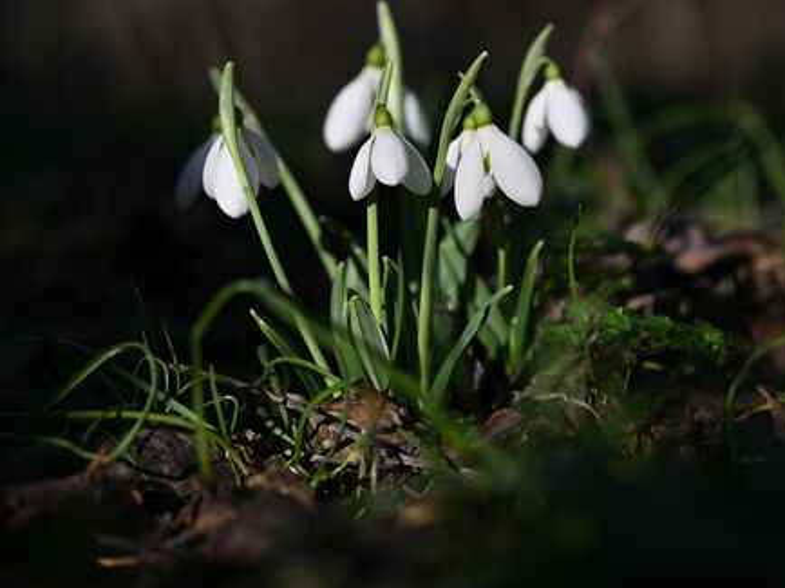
(1) In the real world, how wide is the green stem near (433, 230)?
Solution: 0.3 cm
(2) The white petal near (512, 169): how wide?
A: 5.0 cm
B: 1.1 cm
C: 2.3 cm
Solution: B: 1.1 cm
(3) For a 3.9 cm opening, is the snowdrop flower near (489, 167) narrow enough?
A: No
B: Yes
Solution: B: Yes
